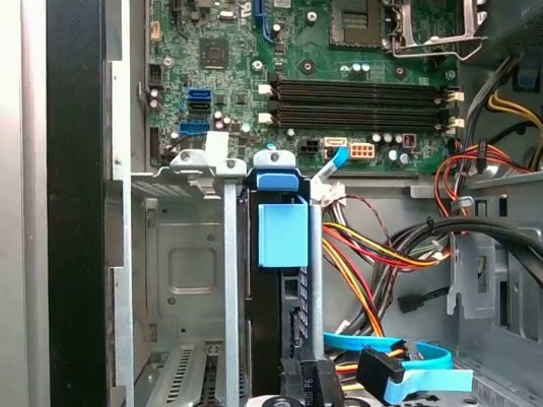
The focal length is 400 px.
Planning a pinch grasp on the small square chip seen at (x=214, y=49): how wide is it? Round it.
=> 2 cm
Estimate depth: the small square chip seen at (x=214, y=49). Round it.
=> 30 cm
